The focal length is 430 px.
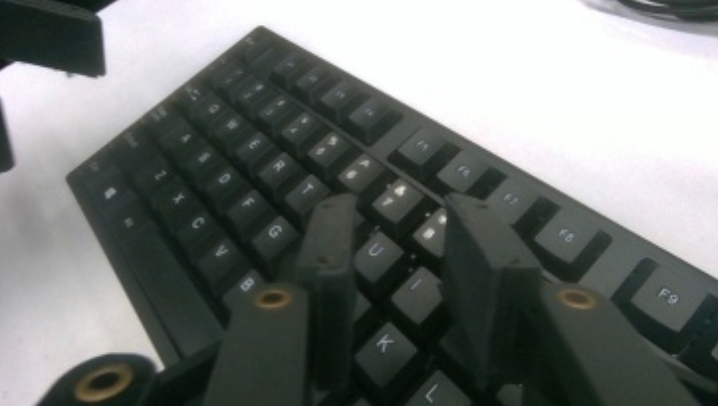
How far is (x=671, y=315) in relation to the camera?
0.343 ft

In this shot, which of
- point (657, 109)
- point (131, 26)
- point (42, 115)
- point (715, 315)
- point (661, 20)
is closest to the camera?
point (715, 315)

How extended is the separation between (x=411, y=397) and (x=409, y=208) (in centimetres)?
5.7

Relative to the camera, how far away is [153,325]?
0.15m

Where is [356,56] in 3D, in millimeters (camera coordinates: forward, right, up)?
(232, -2, 79)

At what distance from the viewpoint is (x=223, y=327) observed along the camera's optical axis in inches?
5.36

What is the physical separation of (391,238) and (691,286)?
0.08 m

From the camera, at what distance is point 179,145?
194 millimetres

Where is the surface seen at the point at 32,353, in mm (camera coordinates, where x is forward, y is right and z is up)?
(175, -133, -61)

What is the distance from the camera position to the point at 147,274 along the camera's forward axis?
0.526ft

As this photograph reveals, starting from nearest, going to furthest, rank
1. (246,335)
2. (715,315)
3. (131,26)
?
1. (246,335)
2. (715,315)
3. (131,26)

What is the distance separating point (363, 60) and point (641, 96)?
12.9cm

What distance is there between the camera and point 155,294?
155 mm

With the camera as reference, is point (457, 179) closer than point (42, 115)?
Yes

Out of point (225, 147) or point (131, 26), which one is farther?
point (131, 26)

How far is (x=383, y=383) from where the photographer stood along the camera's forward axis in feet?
0.38

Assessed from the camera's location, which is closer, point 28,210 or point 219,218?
point 219,218

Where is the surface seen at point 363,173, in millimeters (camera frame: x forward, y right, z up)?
(155, 2, 11)

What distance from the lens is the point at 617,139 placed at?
16.3 centimetres

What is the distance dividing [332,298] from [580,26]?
0.20m

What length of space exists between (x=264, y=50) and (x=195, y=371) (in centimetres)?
19.3

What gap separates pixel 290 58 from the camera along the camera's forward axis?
0.680 feet

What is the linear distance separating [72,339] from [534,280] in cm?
18.3
